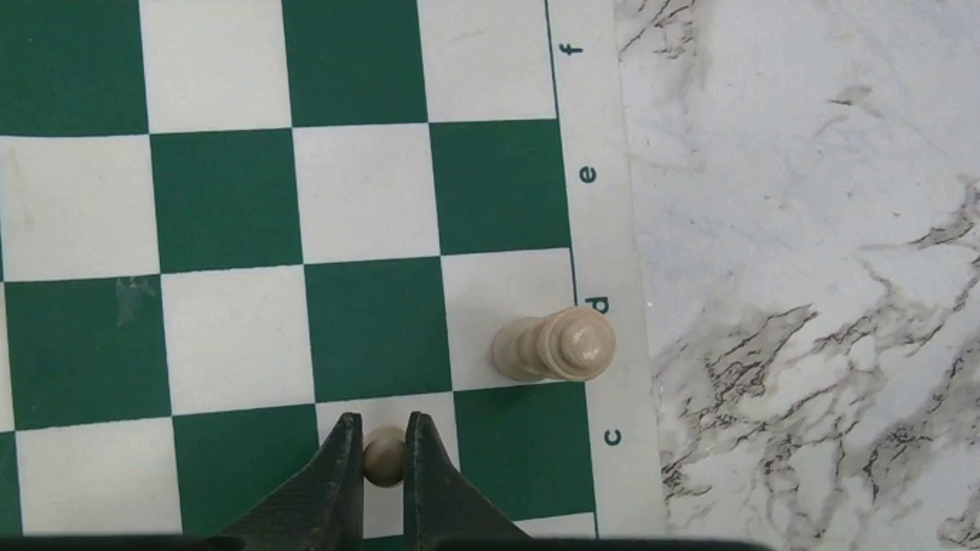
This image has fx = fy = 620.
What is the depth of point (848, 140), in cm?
18.6
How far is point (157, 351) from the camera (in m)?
0.159
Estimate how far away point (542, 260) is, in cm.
17.2
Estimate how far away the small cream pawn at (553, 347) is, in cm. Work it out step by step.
Actual span ≈ 1.3 cm
Edges: (553, 315), (554, 378)
Apparent span = √((554 − 553)² + (378 − 315)²) = 63 px
Depth = focal length × actual span / apparent span = 620 × 1.3 / 63 = 12.8 cm
